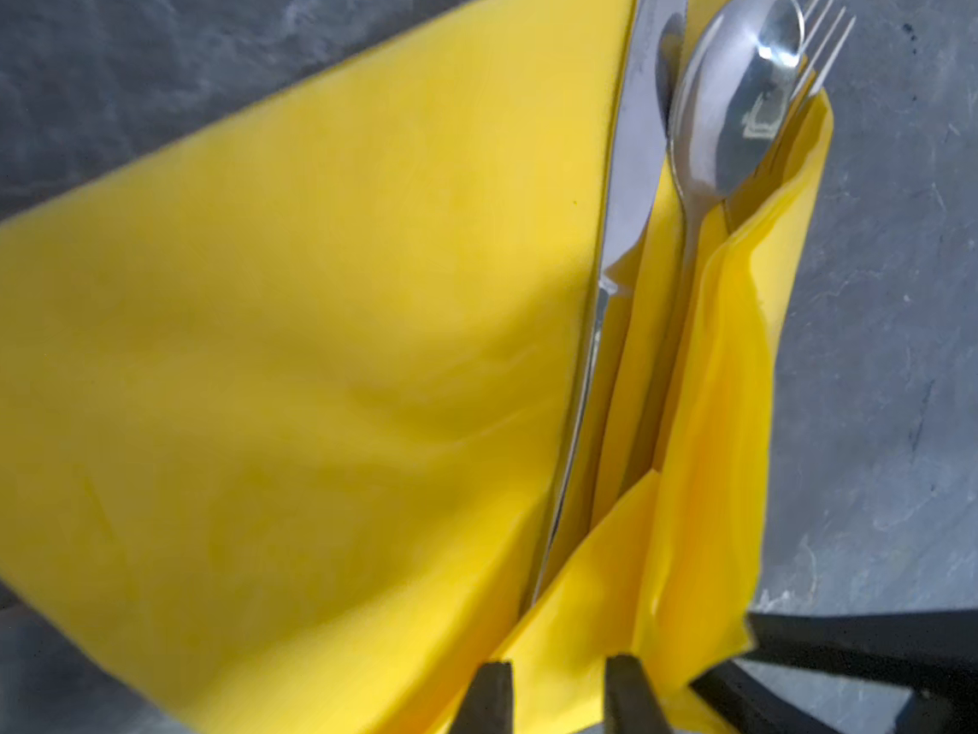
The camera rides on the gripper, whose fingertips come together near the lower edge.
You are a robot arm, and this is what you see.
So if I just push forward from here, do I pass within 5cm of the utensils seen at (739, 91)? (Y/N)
N

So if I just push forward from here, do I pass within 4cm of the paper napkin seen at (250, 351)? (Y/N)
N

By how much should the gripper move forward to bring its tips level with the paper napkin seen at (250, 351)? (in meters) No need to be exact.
Looks like 0.02m.

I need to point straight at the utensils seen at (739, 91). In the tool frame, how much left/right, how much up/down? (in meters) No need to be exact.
The in-plane displacement from the gripper axis to the utensils seen at (739, 91) amounts to 0.04m right and 0.08m up.

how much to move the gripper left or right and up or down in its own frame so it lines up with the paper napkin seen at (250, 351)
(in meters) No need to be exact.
It's 0.05m left and 0.05m up in the gripper's frame.

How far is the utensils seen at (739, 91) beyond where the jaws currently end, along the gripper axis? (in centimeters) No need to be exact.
It's 8cm.

